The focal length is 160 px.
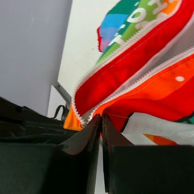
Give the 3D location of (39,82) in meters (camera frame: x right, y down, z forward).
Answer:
(-0.277, -0.071, 0.791)

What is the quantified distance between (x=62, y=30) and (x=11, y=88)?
0.353 metres

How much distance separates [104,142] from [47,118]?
0.124m

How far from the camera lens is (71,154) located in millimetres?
43

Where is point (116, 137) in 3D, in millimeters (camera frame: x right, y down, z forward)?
(11, 23, 87)

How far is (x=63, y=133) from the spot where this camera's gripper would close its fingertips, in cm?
5.8

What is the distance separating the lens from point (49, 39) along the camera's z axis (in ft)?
2.380

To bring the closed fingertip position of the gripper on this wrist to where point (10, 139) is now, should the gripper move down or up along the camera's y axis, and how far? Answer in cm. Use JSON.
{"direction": "down", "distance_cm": 2.7}

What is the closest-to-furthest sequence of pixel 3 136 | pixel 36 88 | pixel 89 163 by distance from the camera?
pixel 89 163
pixel 3 136
pixel 36 88

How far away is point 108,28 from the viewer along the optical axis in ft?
1.378

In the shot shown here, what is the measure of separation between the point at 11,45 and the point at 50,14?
0.207 m

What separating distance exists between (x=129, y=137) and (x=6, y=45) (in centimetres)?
61.0

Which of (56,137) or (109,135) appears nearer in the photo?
(109,135)

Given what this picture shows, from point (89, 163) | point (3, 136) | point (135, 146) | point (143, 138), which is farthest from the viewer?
point (143, 138)

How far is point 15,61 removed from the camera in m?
0.701

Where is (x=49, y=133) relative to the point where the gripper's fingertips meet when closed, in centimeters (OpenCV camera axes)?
(-5.7, 2.2, 3.1)

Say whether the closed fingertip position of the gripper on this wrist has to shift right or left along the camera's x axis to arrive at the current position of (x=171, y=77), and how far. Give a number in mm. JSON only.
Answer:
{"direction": "right", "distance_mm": 99}

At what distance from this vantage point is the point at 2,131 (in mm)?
173

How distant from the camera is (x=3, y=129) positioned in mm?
174

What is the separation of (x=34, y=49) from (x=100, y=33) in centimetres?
39.3

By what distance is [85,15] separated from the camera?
1.847ft

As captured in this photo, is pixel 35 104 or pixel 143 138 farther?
pixel 35 104

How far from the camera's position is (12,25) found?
0.642m

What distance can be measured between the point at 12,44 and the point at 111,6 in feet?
1.467

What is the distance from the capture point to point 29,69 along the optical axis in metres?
0.743

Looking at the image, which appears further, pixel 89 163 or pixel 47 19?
pixel 47 19

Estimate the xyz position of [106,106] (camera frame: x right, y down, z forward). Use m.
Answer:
(0.010, 0.010, 0.158)
